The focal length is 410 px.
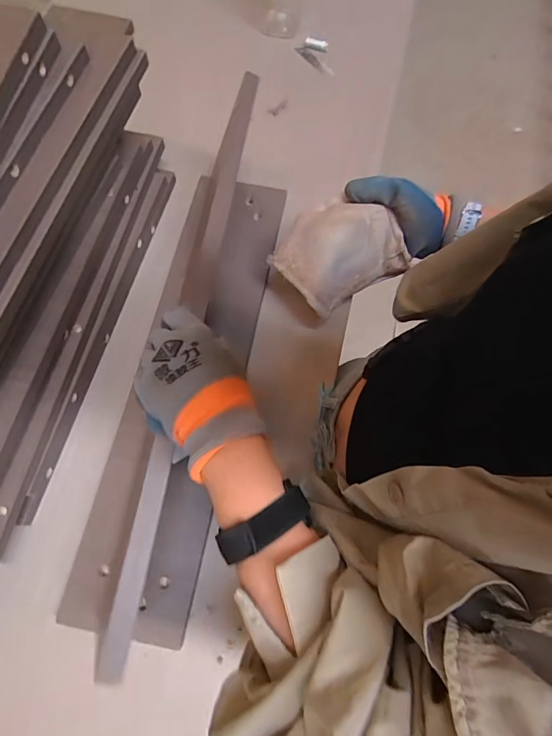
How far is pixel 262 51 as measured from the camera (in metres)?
0.76

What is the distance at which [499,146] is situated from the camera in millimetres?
1862

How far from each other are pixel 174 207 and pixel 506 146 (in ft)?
6.04

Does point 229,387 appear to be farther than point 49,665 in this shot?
No

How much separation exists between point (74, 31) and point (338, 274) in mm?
649

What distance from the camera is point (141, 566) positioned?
1.068ft

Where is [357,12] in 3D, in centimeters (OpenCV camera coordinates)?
(15.6, -68.4, 78.0)

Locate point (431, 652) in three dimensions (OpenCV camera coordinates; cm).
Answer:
(6.4, 11.8, 17.4)

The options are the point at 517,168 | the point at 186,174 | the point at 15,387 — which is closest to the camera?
the point at 15,387

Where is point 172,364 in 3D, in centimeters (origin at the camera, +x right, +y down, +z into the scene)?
(-7.9, -0.3, 31.8)

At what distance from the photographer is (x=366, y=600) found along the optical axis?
0.730 ft

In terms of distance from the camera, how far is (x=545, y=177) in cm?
188.6

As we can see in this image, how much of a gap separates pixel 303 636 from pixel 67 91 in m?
0.55

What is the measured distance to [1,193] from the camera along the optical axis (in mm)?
392

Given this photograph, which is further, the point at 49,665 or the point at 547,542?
the point at 49,665

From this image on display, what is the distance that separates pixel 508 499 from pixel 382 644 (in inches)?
3.95

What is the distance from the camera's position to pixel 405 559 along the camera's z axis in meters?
0.21

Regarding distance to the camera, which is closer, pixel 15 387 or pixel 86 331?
pixel 15 387

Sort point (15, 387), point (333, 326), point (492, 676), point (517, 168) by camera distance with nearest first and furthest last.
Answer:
point (492, 676), point (15, 387), point (333, 326), point (517, 168)

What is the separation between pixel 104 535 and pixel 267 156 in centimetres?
71.0

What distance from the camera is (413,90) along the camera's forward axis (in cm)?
169.5

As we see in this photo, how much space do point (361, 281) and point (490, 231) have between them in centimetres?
17.2

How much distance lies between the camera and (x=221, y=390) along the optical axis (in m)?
0.32
